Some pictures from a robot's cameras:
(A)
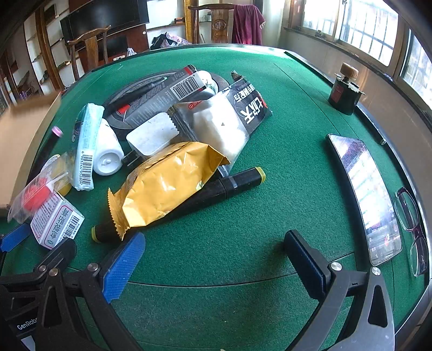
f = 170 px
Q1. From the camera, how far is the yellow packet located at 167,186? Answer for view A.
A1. 0.101 m.

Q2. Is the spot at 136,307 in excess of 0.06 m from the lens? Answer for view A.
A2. Yep.

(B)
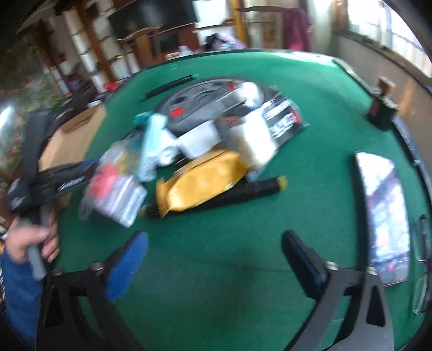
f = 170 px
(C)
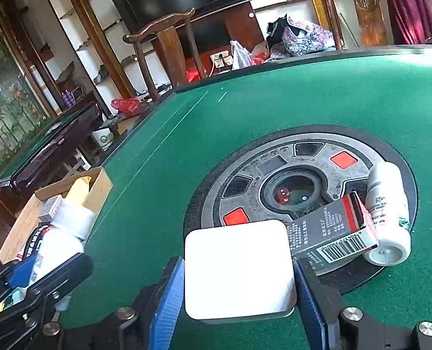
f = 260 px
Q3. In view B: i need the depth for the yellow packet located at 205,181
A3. 0.160 m.

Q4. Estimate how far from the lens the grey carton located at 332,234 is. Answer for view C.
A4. 0.132 m.

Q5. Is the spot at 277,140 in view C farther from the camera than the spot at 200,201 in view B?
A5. Yep.

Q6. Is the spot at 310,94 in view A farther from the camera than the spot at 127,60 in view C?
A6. Nope.

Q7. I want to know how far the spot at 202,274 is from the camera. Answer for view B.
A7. 0.135 m.

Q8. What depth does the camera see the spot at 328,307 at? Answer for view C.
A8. 0.072 m.

